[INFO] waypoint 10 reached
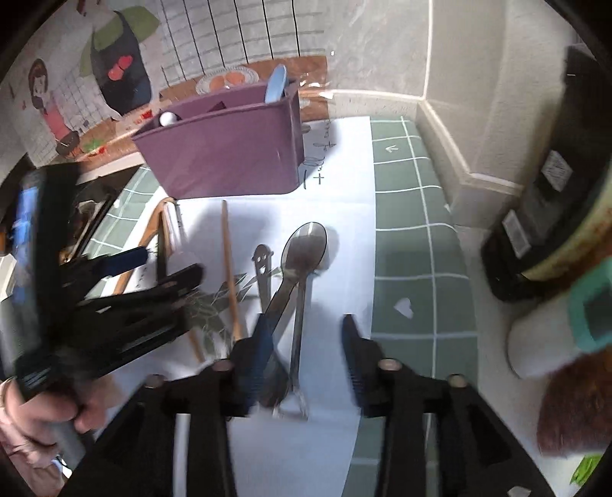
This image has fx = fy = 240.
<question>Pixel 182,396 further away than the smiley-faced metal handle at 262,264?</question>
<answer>nope</answer>
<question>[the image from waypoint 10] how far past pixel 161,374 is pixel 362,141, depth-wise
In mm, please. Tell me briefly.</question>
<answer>Pixel 362,141 is farther by 122 mm.</answer>
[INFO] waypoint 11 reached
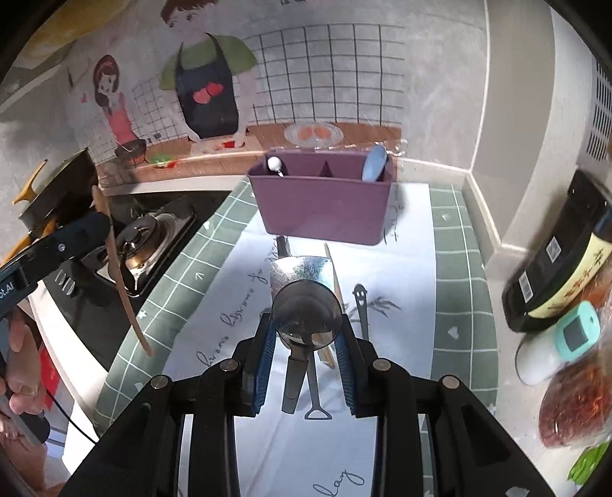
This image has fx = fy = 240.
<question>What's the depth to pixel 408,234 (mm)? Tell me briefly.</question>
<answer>332 mm from the camera.</answer>
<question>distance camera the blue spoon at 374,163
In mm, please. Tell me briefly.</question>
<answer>Its depth is about 292 mm.</answer>
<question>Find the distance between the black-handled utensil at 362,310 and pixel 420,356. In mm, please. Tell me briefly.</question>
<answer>I'd say 88 mm.</answer>
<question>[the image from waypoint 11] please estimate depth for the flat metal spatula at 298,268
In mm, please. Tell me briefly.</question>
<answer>About 116 mm from the camera.</answer>
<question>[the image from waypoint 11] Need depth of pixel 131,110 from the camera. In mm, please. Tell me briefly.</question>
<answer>I'd say 433 mm.</answer>
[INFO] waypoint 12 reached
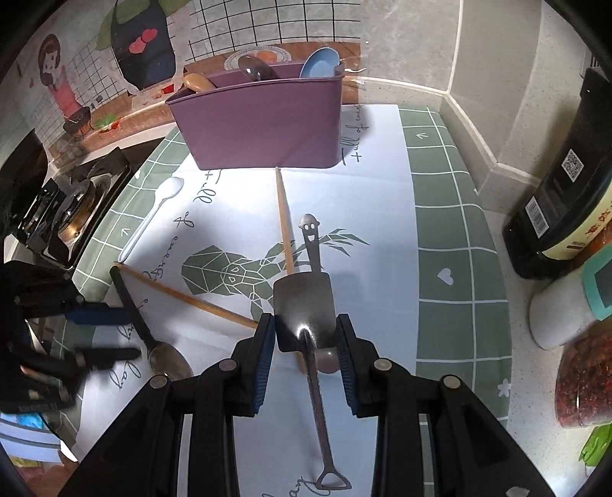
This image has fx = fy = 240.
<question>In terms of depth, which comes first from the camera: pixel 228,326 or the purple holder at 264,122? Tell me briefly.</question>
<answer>Looks like pixel 228,326.</answer>
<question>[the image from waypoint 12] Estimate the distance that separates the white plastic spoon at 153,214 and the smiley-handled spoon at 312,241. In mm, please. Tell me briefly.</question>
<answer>Close to 199 mm.</answer>
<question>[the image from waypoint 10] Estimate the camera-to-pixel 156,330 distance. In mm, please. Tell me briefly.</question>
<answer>Approximately 109 mm.</answer>
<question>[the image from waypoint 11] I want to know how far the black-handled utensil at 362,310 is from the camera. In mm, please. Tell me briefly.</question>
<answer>Maybe 267 mm.</answer>
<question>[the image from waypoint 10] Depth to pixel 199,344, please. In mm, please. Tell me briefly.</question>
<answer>Around 170 mm.</answer>
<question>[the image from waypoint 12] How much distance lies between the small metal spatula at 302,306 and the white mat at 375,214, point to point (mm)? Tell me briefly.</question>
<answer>Estimated: 130 mm.</answer>
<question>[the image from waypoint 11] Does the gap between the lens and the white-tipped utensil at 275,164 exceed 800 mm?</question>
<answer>nope</answer>
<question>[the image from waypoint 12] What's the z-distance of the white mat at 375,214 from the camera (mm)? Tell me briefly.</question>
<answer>Around 209 mm.</answer>
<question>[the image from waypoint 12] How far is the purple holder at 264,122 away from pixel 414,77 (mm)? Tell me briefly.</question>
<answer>~266 mm</answer>
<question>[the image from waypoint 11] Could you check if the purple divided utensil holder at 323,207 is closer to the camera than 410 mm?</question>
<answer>yep</answer>
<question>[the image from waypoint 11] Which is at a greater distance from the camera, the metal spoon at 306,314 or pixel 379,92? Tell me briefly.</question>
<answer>That's pixel 379,92.</answer>
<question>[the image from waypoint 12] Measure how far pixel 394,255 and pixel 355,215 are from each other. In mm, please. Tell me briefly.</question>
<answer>Best guess: 53 mm.</answer>
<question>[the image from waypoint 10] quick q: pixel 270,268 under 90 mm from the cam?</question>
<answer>nope</answer>
